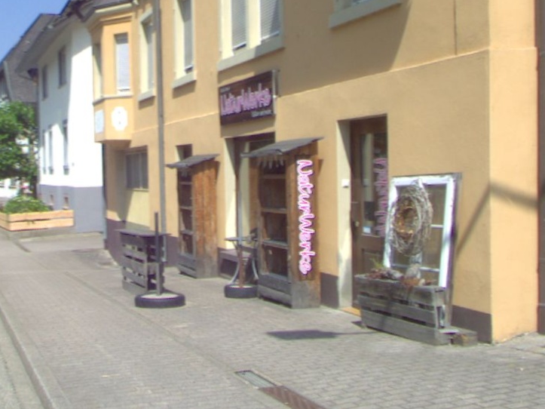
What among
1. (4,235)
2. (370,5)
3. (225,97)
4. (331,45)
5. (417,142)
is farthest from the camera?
(4,235)

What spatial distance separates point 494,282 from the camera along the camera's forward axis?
6671 millimetres

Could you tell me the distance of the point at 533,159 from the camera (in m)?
6.76

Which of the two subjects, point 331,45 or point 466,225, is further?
point 331,45

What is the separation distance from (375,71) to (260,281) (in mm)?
3316

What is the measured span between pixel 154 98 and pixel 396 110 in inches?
337

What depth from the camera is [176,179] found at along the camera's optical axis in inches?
560

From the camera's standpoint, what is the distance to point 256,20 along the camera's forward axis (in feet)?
35.8

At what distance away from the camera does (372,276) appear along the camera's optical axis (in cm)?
860

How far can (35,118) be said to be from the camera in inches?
1497

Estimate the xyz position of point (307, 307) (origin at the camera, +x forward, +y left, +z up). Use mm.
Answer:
(8900, -351, -1137)

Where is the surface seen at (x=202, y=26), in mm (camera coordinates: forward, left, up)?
(12771, 1208, 2951)

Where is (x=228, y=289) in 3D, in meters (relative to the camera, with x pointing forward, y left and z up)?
(11.08, 0.67, -1.20)

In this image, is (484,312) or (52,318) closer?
(484,312)

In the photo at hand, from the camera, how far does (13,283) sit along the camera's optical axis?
12.3 metres

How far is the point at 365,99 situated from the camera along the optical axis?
827cm

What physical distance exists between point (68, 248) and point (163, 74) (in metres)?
8.62

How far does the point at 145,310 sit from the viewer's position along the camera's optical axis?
8.97m

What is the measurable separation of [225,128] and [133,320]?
432 cm

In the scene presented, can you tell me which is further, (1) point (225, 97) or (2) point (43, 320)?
(1) point (225, 97)

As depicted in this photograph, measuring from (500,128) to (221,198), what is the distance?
20.2ft

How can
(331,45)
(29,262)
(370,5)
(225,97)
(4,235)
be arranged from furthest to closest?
(4,235), (29,262), (225,97), (331,45), (370,5)

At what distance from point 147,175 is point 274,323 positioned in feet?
31.6
